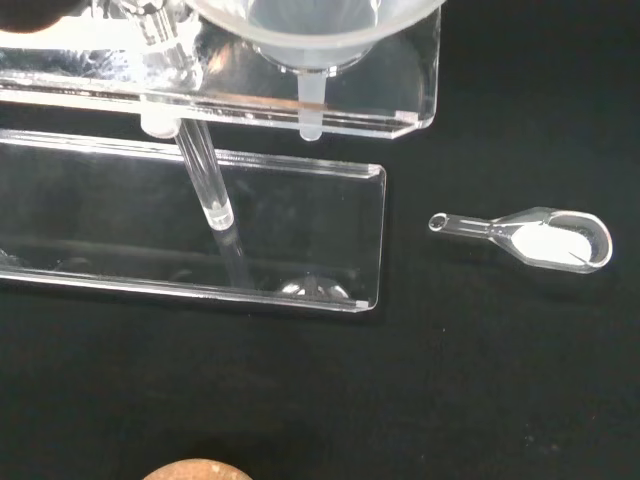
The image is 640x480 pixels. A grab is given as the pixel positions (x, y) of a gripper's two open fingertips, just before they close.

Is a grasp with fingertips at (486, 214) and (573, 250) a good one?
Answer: No

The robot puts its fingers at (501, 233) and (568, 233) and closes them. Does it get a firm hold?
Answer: No

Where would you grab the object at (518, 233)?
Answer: [[538, 272], [543, 199]]

